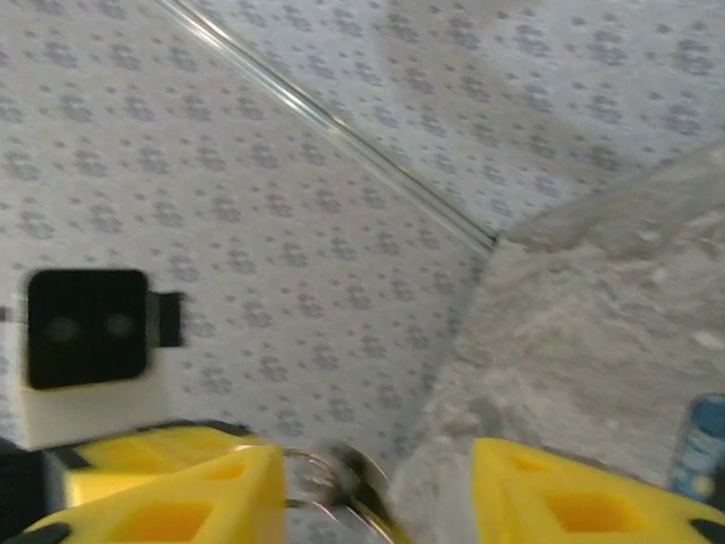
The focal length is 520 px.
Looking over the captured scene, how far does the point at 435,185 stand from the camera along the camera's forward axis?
37.65 inches

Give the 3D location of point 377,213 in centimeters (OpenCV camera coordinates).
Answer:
(2.7, -10.5, 93.6)

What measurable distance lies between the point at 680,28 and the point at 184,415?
77.4 cm

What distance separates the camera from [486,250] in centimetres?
100.1

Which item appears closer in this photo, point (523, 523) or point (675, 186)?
point (523, 523)

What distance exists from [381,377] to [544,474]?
0.813 metres

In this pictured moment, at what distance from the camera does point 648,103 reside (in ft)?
2.001

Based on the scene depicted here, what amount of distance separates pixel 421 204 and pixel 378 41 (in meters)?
0.322

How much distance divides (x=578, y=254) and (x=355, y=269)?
1.196 ft

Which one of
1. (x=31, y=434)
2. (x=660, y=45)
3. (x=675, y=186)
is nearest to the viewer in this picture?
(x=31, y=434)

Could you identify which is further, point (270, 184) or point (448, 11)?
point (270, 184)

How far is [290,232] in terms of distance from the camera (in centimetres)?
86.6

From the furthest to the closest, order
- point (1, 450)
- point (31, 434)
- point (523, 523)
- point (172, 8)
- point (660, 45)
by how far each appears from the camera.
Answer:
point (172, 8), point (660, 45), point (1, 450), point (31, 434), point (523, 523)

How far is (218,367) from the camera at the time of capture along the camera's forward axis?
0.778 meters

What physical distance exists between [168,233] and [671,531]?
806 millimetres

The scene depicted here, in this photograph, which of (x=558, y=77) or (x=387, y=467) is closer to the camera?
(x=558, y=77)

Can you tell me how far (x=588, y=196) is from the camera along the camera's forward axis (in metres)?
0.759

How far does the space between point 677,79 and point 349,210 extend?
0.523 meters

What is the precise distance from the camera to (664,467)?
1.362 ft

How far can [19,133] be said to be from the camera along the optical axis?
0.740 metres

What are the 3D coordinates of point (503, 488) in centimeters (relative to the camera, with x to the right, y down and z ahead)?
(2.0, 3.1, 7.3)

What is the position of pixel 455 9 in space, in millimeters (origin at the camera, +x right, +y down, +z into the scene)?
(115, -323, 633)

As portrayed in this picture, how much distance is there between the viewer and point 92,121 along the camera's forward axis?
2.560 ft
